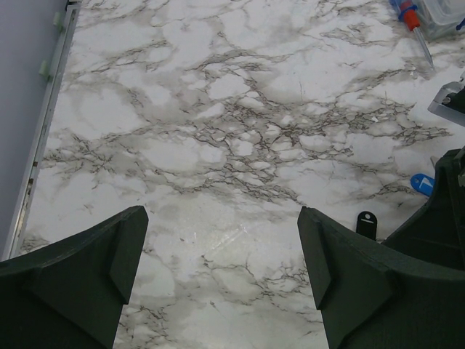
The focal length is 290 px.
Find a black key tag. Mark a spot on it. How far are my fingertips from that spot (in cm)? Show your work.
Where the fingertips would meet: at (221, 214), depth ≈ 14.9 cm
Black key tag: at (367, 222), depth ≈ 32.7 cm
Forward = object depth − fingertip depth = 32.7 − 14.9 = 17.8 cm
Right of the fingertips ≈ 16.0 cm
Down from the fingertips ≈ 3.2 cm
Distance = √(forward² + right² + down²) = √(17.8² + 16.0² + 3.2²) = 24.1 cm
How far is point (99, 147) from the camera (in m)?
0.401
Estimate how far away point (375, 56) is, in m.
0.392
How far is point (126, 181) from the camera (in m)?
0.381
